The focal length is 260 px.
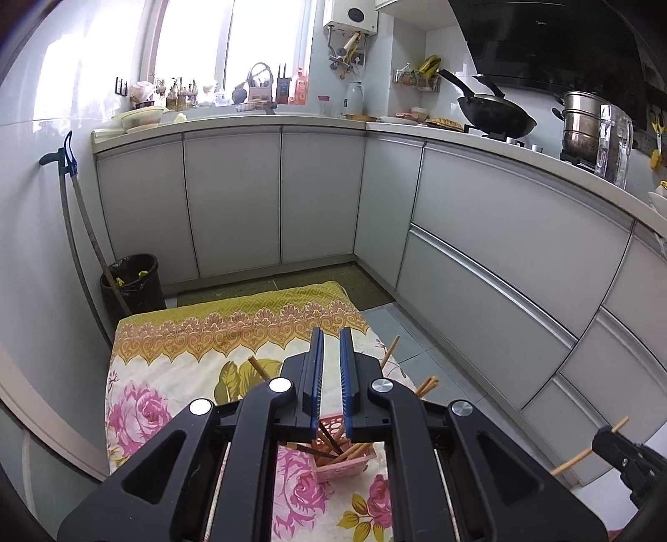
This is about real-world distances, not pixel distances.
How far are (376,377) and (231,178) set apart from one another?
1.04 metres

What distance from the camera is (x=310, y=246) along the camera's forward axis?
4.209ft

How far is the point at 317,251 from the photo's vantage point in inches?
51.90

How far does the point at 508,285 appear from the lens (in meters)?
0.61

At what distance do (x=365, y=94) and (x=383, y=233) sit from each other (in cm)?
103.0

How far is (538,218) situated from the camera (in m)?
0.49

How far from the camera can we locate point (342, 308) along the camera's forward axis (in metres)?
0.64

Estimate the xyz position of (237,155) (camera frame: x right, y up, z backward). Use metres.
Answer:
(-0.381, 0.466, -0.899)

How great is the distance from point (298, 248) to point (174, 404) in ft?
3.21

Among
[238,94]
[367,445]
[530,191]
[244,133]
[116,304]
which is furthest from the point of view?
[238,94]

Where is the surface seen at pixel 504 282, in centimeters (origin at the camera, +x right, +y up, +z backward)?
(49.0, -2.9, -62.2)

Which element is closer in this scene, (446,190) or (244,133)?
(446,190)

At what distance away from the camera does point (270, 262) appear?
122.5 centimetres

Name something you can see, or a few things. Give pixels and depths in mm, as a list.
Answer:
- black bin [134, 283]: 666 mm
- pink perforated plastic utensil basket [346, 463]: 237 mm
- flower-printed cloth-covered table [175, 375]: 402 mm
- black wok [496, 114]: 644 mm

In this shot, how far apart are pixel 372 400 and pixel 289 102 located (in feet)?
5.53

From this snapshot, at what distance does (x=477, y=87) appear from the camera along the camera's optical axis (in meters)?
0.95

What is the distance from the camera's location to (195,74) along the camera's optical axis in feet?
3.40

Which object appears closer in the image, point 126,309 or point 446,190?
point 126,309
